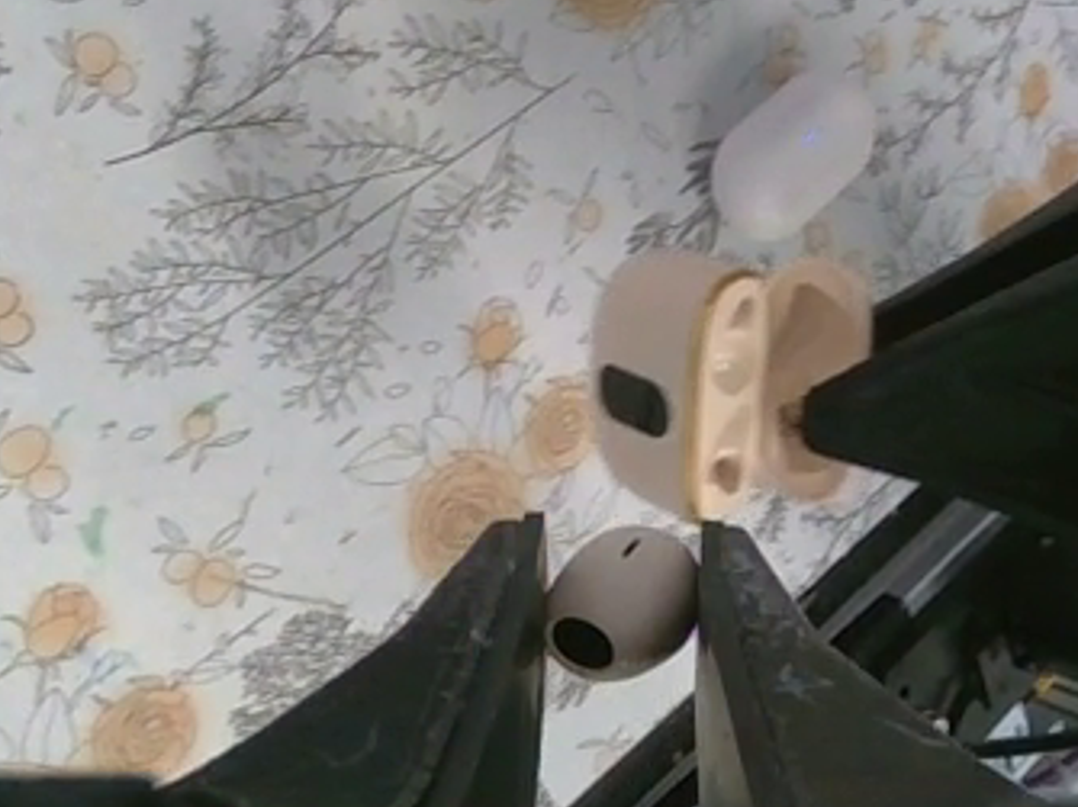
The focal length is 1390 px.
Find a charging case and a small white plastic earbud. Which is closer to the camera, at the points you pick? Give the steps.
Charging case: pixel (715, 342), depth ~ 25.3 cm
Small white plastic earbud: pixel (622, 593), depth ~ 14.2 cm
Compare the depths: 14.2 < 25.3
Closer to the camera: small white plastic earbud
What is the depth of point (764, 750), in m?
0.084
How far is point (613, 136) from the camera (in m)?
0.420
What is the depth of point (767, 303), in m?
0.263
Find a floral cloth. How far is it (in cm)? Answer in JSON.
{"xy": [33, 20], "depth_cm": 31.3}
